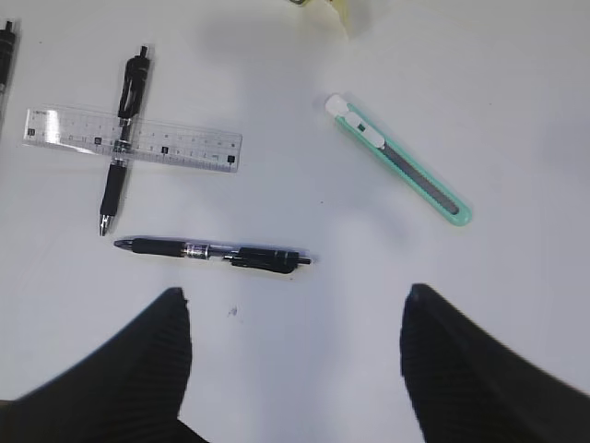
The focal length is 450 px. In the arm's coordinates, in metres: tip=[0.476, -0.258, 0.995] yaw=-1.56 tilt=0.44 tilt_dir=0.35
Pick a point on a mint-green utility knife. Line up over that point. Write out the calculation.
Mint-green utility knife: at (348, 117)
Where the gripper would land: (331, 234)
Error right in the picture: about 0.012 m
Error up in the picture: about 0.083 m
Picture right, in the arm's axes = (cos(yaw), sin(yaw)) = (cos(-1.56), sin(-1.56)) = (0.011, -1.000)
Picture up, in the arm's axes = (-sin(yaw), cos(yaw)) = (1.000, 0.011)
Move = error right * picture right + error up * picture up = 0.012 * (0.011, -1.000) + 0.083 * (1.000, 0.011) = (0.083, -0.011) m
Goal = tip + move = (0.476, -0.258) + (0.083, -0.011) = (0.559, -0.269) m
Distance to move = sqrt(0.083^2 + (-0.011)^2) = 0.084 m
Lined up already (within 0.02 m)? 0.084 >= 0.02, so no
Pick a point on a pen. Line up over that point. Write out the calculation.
Pen: at (267, 258)
Where the gripper would land: (331, 234)
Error right in the picture: about -0.045 m
Error up in the picture: about -0.017 m
Picture right, in the arm's axes = (cos(yaw), sin(yaw)) = (cos(-1.56), sin(-1.56)) = (0.011, -1.000)
Picture up, in the arm's axes = (-sin(yaw), cos(yaw)) = (1.000, 0.011)
Move = error right * picture right + error up * picture up = -0.045 * (0.011, -1.000) + (-0.017) * (1.000, 0.011) = (-0.017, 0.045) m
Goal = tip + move = (0.476, -0.258) + (-0.017, 0.045) = (0.459, -0.213) m
Distance to move = sqrt((-0.017)^2 + 0.045^2) = 0.048 m
Lined up already (within 0.02 m)? 0.048 >= 0.02, so no
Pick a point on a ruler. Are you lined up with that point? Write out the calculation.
Ruler: at (75, 129)
Where the gripper would land: (331, 234)
Error right in the picture: about -0.200 m
Error up in the picture: about 0.080 m
Picture right, in the arm's axes = (cos(yaw), sin(yaw)) = (cos(-1.56), sin(-1.56)) = (0.011, -1.000)
Picture up, in the arm's axes = (-sin(yaw), cos(yaw)) = (1.000, 0.011)
Move = error right * picture right + error up * picture up = -0.200 * (0.011, -1.000) + 0.080 * (1.000, 0.011) = (0.078, 0.201) m
Goal = tip + move = (0.476, -0.258) + (0.078, 0.201) = (0.554, -0.057) m
Distance to move = sqrt(0.078^2 + 0.201^2) = 0.216 m
Lined up (within 0.02 m)? 0.216 >= 0.02, so no
